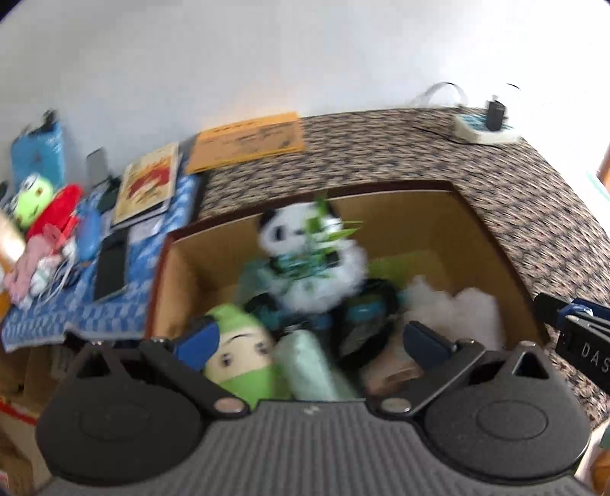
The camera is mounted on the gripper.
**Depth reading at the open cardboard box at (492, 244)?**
Approximately 22.8 centimetres

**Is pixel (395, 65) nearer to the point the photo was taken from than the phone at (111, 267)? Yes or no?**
No

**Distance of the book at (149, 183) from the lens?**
Approximately 49.5 centimetres

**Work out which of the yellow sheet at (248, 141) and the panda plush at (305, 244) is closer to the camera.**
The panda plush

